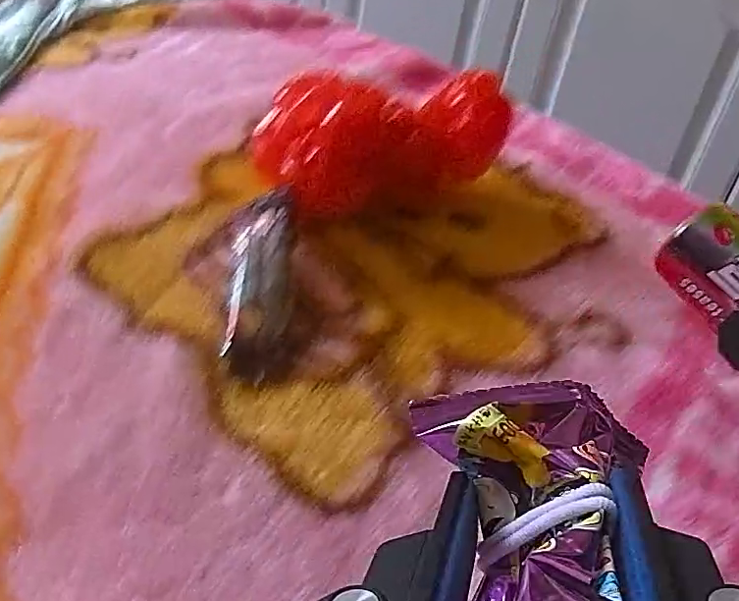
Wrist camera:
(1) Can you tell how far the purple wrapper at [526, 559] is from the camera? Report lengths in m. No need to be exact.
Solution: The camera is 0.09m from the purple wrapper at [526, 559].
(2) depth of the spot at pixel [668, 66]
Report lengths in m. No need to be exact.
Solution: About 0.71m from the camera.
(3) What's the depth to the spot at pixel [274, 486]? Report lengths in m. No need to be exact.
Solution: Estimated at 0.17m.
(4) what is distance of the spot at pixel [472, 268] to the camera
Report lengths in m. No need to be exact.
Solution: 0.24m or so.
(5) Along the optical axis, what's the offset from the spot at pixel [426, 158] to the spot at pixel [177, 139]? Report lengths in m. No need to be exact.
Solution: About 0.05m.
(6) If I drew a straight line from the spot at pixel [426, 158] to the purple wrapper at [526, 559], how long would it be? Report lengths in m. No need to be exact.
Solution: Around 0.19m.
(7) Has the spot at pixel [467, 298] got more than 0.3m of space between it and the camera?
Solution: no
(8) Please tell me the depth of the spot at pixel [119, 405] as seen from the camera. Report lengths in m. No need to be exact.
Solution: Its depth is about 0.19m.
